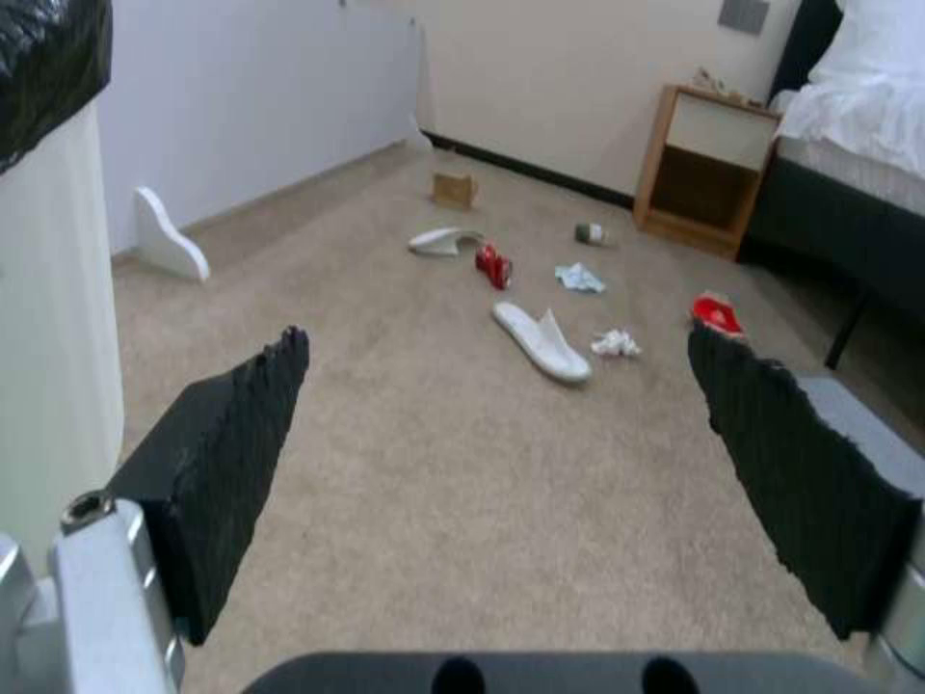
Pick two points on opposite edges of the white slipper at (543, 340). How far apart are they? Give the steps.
Actual size ≈ 7.8 cm
Endpoints: (527, 354), (558, 327)
Apparent size = √((558 − 527)² + (354 − 327)²) = 41 px
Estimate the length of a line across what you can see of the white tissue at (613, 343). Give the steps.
Actual size ≈ 9.7 cm
Endpoints: (593, 343), (636, 343)
Apparent size = 636 − 593 = 43 px
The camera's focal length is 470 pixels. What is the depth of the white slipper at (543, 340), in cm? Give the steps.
Distance from the camera = focal length × actual size ÷ apparent size = 470 × 7.8 ÷ 41 = 89.4 cm
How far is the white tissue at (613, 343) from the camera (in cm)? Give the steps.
Distance from the camera = focal length × actual size ÷ apparent size = 470 × 9.7 ÷ 43 = 106.0 cm
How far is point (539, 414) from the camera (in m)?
0.808
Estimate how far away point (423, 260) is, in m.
1.222
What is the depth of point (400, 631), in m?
0.472
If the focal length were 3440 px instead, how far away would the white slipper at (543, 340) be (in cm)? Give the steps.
Distance from the camera = focal length × actual size ÷ apparent size = 3440 × 7.8 ÷ 41 = 654.4 cm
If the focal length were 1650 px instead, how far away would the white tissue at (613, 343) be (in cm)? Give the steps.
Distance from the camera = focal length × actual size ÷ apparent size = 1650 × 9.7 ÷ 43 = 372.2 cm
